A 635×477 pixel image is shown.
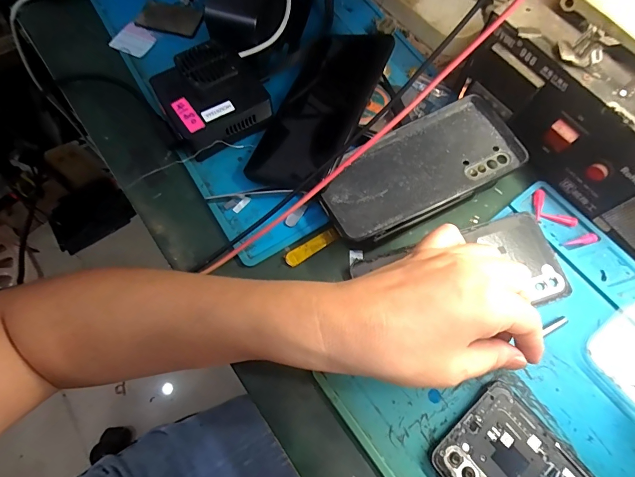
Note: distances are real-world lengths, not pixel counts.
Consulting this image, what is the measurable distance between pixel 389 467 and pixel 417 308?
0.12 metres

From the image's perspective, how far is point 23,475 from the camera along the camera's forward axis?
846mm

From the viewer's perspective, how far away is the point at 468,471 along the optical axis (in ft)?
0.72

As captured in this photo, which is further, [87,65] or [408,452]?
[87,65]

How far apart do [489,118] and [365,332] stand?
221 mm

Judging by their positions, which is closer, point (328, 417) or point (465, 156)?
point (328, 417)

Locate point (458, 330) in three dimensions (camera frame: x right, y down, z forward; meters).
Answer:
(0.072, 0.047, 0.182)

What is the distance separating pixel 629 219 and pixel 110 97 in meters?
0.43

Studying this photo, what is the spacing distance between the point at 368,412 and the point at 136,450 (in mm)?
363

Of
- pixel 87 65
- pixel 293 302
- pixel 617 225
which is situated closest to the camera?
pixel 293 302

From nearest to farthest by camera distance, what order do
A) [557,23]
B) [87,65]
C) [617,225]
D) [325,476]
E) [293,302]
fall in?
[293,302]
[325,476]
[557,23]
[617,225]
[87,65]

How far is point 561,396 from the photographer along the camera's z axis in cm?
24.5

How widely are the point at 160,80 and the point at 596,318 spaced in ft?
1.24

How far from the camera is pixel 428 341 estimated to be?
18.0 cm

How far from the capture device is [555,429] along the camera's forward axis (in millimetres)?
237

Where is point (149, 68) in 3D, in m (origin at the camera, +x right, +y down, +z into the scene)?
(-0.154, -0.156, 0.328)

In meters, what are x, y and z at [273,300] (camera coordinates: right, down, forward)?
(-0.024, 0.034, 0.197)

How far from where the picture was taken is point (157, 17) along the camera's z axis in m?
0.34

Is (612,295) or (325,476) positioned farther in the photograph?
(612,295)

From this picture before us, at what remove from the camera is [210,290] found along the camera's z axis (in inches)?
8.34

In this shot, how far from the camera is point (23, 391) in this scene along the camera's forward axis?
22.5cm

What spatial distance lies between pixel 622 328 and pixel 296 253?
0.797 ft

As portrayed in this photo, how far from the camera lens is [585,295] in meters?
0.27
